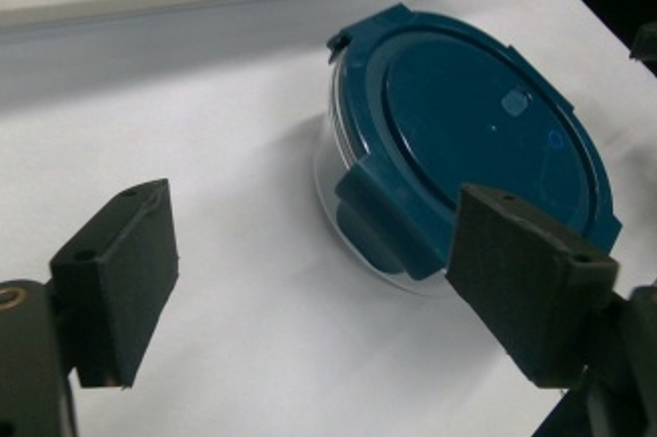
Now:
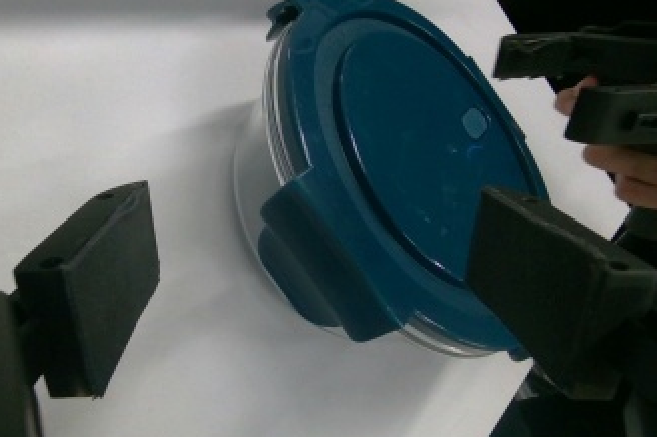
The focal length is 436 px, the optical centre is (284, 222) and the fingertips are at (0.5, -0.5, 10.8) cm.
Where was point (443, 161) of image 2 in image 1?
[484, 137]
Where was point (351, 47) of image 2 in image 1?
[395, 58]
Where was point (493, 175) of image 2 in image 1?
[536, 144]
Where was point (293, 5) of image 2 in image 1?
[345, 35]
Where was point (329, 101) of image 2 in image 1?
[379, 103]
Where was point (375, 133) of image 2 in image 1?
[420, 122]
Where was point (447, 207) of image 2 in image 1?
[489, 174]
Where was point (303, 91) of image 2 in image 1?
[357, 98]
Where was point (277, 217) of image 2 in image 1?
[348, 194]
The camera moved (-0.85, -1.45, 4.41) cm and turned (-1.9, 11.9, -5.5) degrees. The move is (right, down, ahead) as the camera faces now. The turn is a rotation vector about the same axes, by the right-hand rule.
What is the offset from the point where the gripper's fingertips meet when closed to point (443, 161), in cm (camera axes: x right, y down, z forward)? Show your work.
Match in image 1: (484, 137)
Lens distortion: small
With the camera's turn undone = (484, 137) rotated by (1.9, -11.9, 5.5) degrees = (391, 143)
Shift in x = 391 - 443 = -52 px
Pixels from centre = 391 - 284 = 107 px
Depth = (focal length * move right - pixels from centre * move ahead) / shift = (436 * (-0.85) - 107 * 4.41) / (-52) = (-370.6 - 471.87) / (-52) = -842.47 / (-52) = 16.2 cm
Right of the camera = (x - centre x) * depth / focal length = (443 - 284) * 16.2 / 436 = 5.9 cm
Down from the camera = (y - centre y) * depth / focal length = (161 - 222) * 16.2 / 436 = -2.3 cm
From the fingertips = (right, down, depth) - fingertips = (5.9, -2.3, 16.2) - (0.5, -0.5, 10.8) = (5.4, -1.8, 5.4) cm
If I closed now, would that point be between the fingertips? no
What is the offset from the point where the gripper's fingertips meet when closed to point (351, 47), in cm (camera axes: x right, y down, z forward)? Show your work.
Match in image 1: (395, 58)
Lens distortion: small
With the camera's turn undone = (395, 58) rotated by (1.9, -11.9, 5.5) degrees = (318, 54)
Shift in x = 318 - 351 = -33 px
Pixels from centre = 318 - 284 = 34 px
Depth = (focal length * move right - pixels from centre * move ahead) / shift = (436 * (-0.85) - 34 * 4.41) / (-33) = (-370.6 - 149.94) / (-33) = -520.54 / (-33) = 15.8 cm
Right of the camera = (x - centre x) * depth / focal length = (351 - 284) * 15.8 / 436 = 2.4 cm
Down from the camera = (y - centre y) * depth / focal length = (47 - 222) * 15.8 / 436 = -6.3 cm
From the fingertips = (right, down, depth) - fingertips = (2.4, -6.3, 15.8) - (0.5, -0.5, 10.8) = (1.9, -5.8, 5.0) cm
If I closed now, would that point be between the fingertips? no
